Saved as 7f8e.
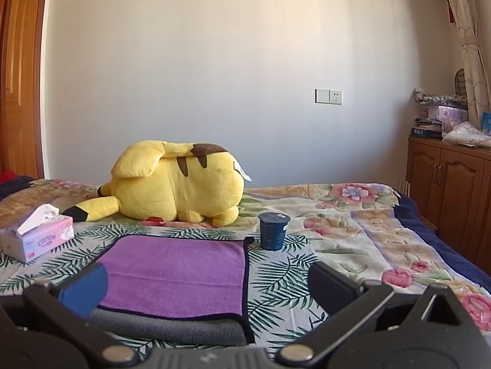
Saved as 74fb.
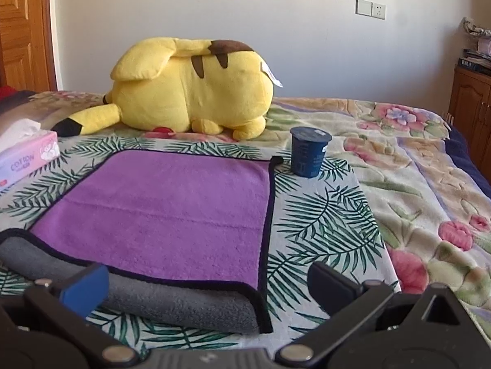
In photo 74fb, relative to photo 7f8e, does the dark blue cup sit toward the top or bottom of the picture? top
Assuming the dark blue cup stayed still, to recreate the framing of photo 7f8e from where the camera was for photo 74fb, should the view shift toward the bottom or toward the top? toward the top
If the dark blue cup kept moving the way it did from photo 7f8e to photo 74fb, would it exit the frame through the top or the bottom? the top
